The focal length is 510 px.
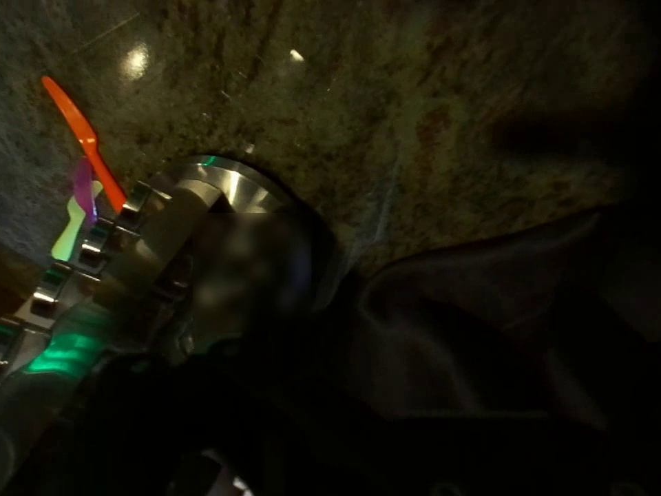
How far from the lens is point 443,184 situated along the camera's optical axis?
0.453 m

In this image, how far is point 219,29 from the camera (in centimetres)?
40.8

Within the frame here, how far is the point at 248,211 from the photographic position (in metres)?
0.495

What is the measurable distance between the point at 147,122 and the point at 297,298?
0.790 feet

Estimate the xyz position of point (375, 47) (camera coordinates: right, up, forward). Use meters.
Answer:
(0.034, 0.153, 0.387)

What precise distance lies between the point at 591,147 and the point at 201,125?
33.4 centimetres

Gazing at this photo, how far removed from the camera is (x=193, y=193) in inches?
18.48

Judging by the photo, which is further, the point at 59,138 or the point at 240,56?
the point at 59,138

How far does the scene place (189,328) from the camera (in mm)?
358

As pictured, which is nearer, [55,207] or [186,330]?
[186,330]

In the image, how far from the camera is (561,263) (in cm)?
45.5

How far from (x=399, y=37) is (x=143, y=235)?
0.843 feet

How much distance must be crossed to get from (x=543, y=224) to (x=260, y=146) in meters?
0.267

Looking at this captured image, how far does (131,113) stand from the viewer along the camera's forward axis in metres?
0.481

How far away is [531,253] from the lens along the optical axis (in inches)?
18.20

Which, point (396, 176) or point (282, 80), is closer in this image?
point (282, 80)

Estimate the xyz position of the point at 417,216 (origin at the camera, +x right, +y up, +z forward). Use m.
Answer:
(0.083, 0.030, 0.483)

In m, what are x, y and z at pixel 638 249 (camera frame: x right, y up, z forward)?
(0.250, -0.001, 0.416)

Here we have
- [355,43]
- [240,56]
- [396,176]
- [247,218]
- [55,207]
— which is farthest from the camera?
[55,207]

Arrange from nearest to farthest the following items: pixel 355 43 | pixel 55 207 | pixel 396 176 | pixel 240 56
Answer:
pixel 355 43 < pixel 240 56 < pixel 396 176 < pixel 55 207

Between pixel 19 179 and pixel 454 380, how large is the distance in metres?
0.526

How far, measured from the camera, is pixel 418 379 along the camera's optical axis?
460 millimetres

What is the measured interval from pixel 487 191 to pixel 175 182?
290mm
